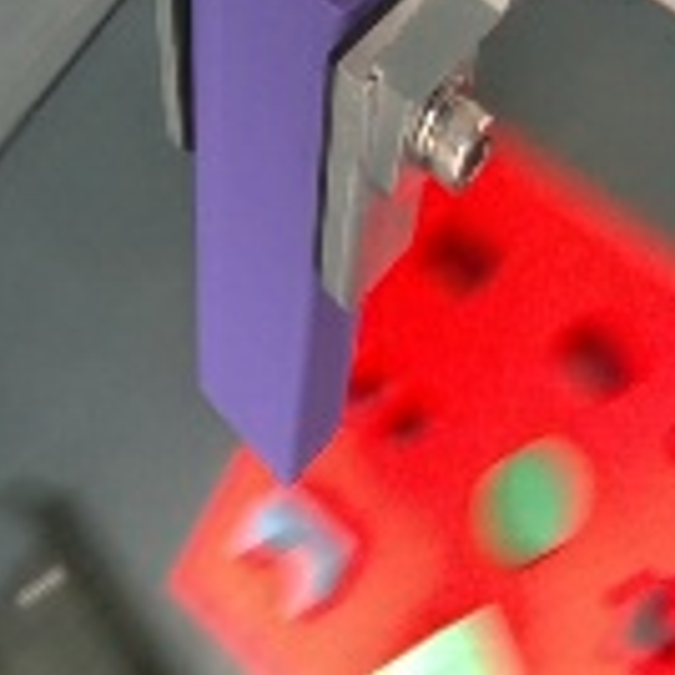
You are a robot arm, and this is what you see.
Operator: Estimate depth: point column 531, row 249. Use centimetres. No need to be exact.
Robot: 40 centimetres
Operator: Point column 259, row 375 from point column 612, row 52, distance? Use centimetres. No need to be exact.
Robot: 36 centimetres
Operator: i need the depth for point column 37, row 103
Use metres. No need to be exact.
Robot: 0.50 metres
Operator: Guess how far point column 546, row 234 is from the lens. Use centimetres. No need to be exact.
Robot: 40 centimetres
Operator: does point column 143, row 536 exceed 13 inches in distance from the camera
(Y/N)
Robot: Y
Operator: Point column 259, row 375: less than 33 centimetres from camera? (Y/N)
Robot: Y
